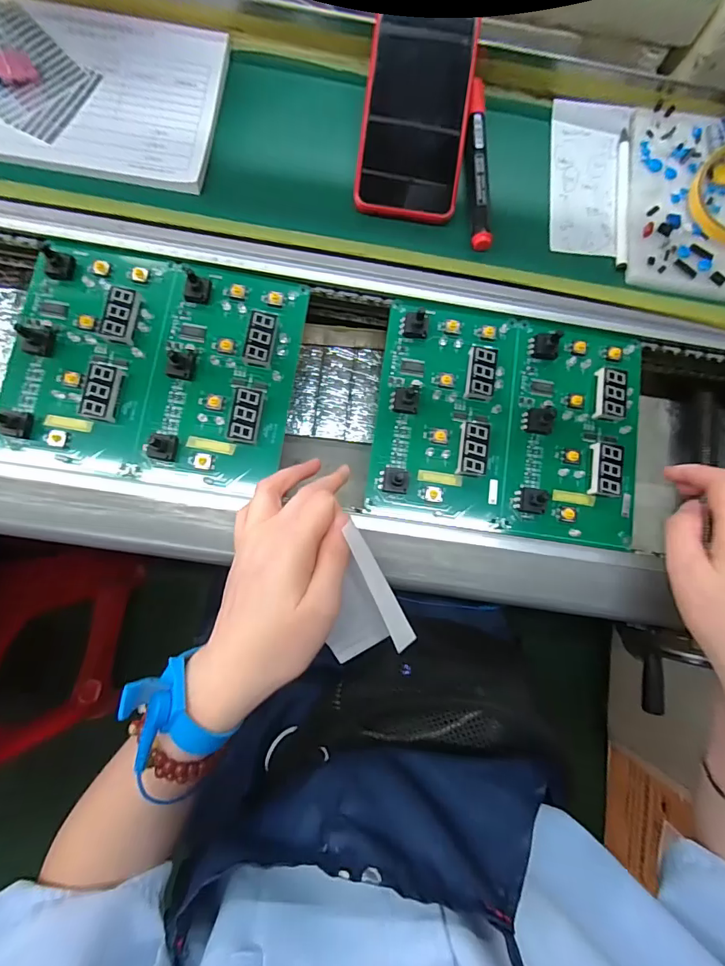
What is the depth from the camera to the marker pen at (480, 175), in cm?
34.4
